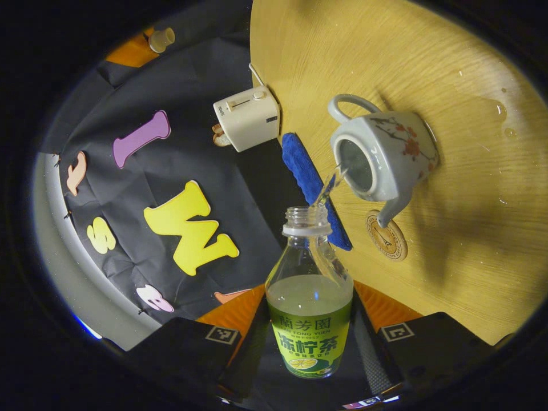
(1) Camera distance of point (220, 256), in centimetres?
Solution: roughly 62.6 centimetres
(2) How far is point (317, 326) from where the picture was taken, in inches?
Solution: roughly 3.4 inches
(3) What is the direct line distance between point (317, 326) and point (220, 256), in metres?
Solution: roughly 0.598 metres
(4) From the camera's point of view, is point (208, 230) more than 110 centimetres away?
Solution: no
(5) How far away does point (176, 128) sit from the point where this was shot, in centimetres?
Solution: roughly 55.2 centimetres
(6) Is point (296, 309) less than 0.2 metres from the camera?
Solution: yes
